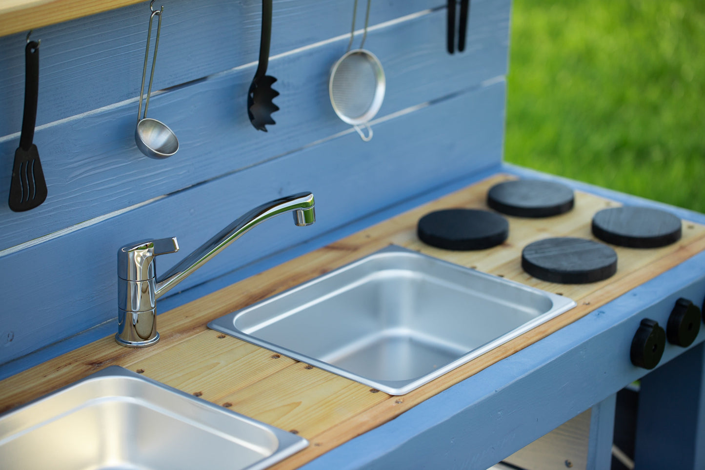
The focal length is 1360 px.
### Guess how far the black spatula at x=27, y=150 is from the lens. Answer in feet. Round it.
5

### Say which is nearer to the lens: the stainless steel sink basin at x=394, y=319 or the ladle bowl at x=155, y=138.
ladle bowl

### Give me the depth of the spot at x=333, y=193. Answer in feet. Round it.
6

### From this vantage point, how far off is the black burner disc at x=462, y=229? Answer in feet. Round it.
6

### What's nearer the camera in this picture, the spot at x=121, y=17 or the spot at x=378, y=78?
spot at x=121, y=17

